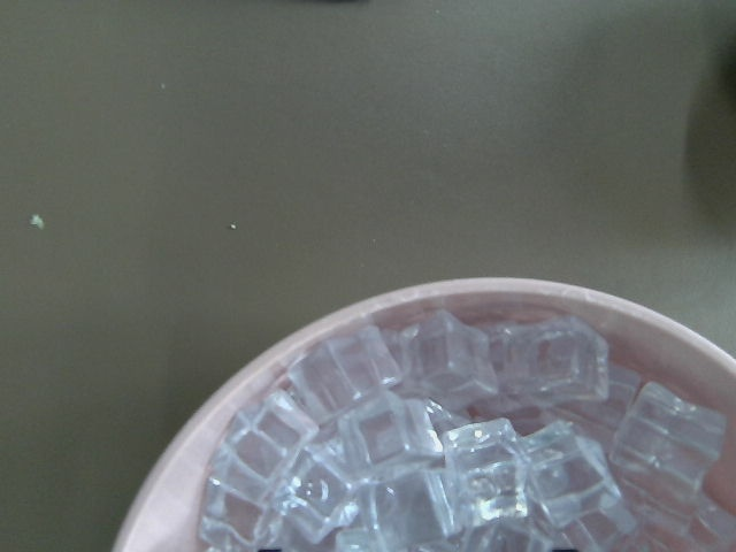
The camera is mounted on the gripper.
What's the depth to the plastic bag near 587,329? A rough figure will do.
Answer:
This photo doesn't show any plastic bag.
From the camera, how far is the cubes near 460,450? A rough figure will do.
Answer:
Its depth is about 17 cm.
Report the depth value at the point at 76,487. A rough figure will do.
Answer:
Roughly 23 cm from the viewpoint.
